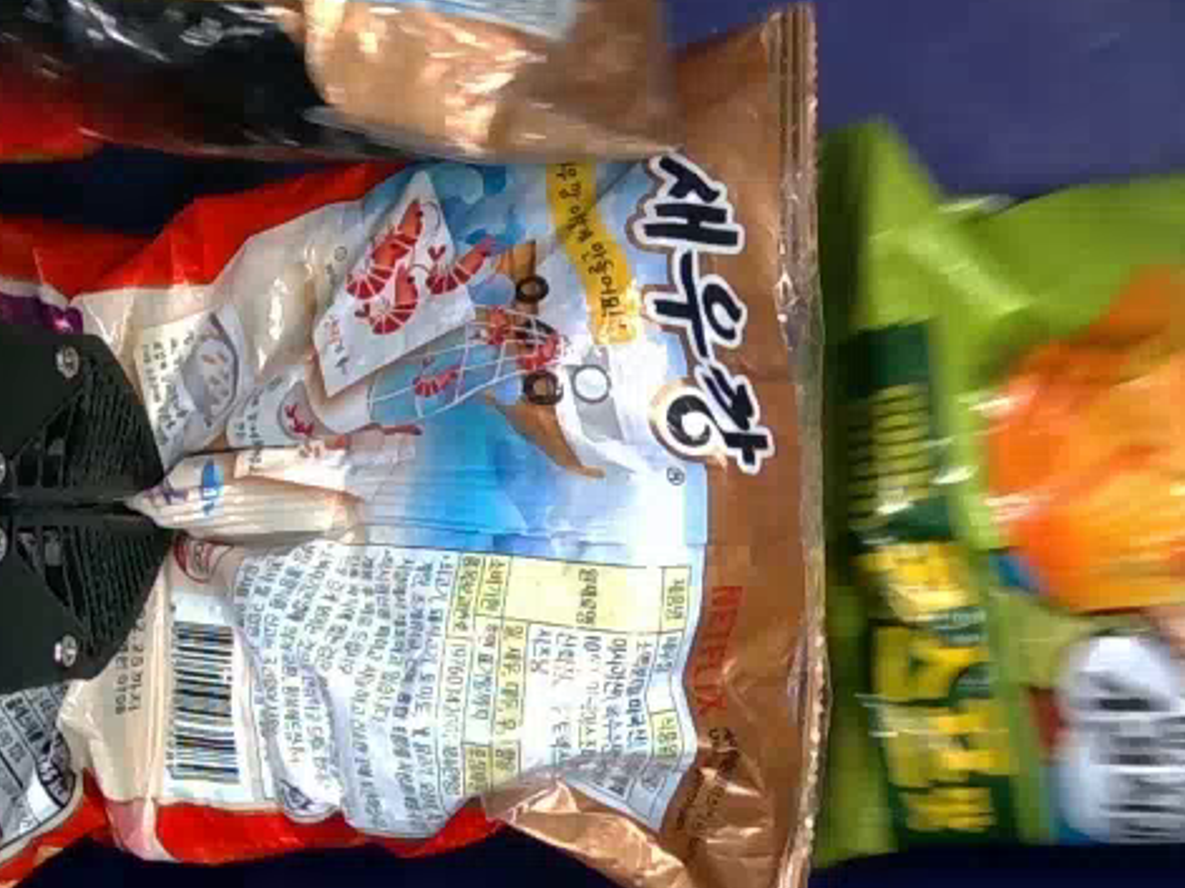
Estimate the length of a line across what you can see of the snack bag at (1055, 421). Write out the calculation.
Physical size ≈ 13.6 cm
Edge pixels: (1055, 194), (1055, 841)
Size in the image = 841 - 194 = 647 px
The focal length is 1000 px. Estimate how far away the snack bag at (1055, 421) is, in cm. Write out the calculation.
Depth = focal length * physical size / size in the image = 1000 * 13.6 / 647 = 21.0 cm
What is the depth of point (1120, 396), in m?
0.191
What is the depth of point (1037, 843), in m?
0.200
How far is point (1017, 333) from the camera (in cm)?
19.7
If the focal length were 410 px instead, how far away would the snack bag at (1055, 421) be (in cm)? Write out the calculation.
Depth = focal length * physical size / size in the image = 410 * 13.6 / 647 = 8.6 cm
